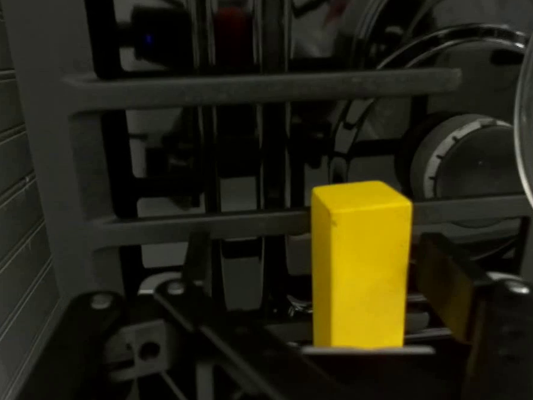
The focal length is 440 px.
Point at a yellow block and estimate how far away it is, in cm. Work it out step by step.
Pixel: (366, 274)
Opposite edges: (311, 265), (408, 265)
Span in pixels = 408 - 311 = 97 px
True span ≈ 3.3 cm
Depth = focal length · true span / span in pixels = 440 · 3.3 / 97 = 15.0 cm
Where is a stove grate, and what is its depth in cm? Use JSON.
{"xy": [171, 227], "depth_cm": 16.4}
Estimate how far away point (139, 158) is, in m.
0.190
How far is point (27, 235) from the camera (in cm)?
36.5
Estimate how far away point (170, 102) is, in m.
0.148
